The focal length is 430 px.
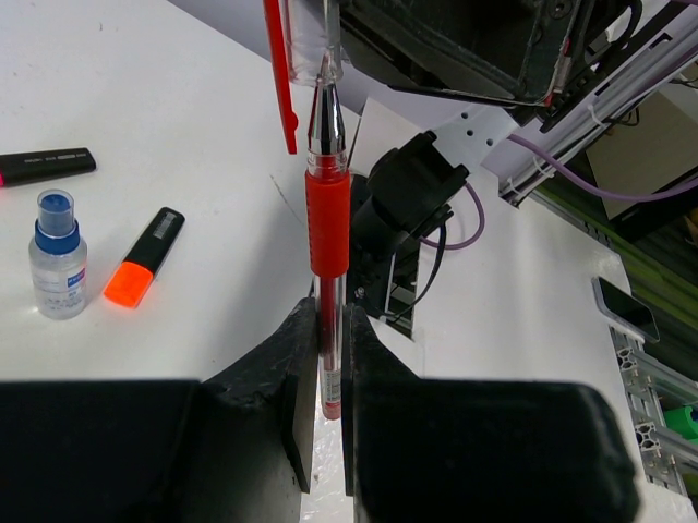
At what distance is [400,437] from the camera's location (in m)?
0.031

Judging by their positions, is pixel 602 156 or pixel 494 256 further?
pixel 602 156

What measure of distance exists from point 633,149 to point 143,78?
3.658 meters

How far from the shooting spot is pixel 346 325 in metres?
0.119

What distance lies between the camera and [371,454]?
0.031 meters

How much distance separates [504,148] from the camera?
0.719 meters

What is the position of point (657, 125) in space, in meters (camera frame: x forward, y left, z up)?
(3.069, -2.233, 1.012)

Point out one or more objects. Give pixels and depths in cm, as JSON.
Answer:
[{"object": "red pen", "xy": [328, 229], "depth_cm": 10.2}, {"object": "orange-capped highlighter", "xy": [144, 258], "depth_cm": 36.1}, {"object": "pink-capped highlighter", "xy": [44, 166], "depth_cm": 36.1}, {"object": "small blue-capped bottle", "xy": [56, 254], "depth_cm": 25.6}]

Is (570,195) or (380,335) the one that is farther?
(570,195)

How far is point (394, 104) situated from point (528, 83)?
600 mm

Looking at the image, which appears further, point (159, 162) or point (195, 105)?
point (195, 105)

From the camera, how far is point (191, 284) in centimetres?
38.6

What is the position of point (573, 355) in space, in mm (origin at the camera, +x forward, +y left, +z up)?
(614, -324, -131)

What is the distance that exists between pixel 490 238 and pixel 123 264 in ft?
1.688

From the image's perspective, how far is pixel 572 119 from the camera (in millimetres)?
645

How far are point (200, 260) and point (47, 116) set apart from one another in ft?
0.662

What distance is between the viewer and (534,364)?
563 mm

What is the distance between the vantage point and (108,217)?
381mm
